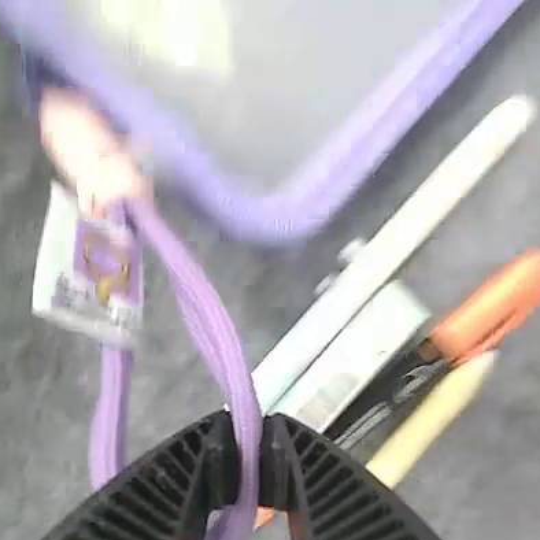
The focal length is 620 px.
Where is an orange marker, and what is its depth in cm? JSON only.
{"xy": [491, 304], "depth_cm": 19.8}
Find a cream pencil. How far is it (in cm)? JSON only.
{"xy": [429, 411], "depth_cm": 20.0}
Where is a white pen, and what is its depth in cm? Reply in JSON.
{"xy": [422, 206], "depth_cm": 19.7}
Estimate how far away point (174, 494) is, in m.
0.105
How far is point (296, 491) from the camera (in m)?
0.108
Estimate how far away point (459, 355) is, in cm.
19.8
